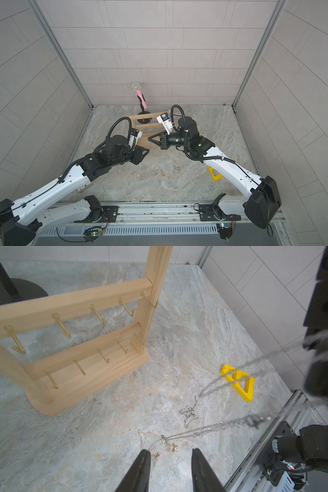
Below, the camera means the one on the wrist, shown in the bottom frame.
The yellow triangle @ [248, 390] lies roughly 42.4 centimetres from the fingertips.
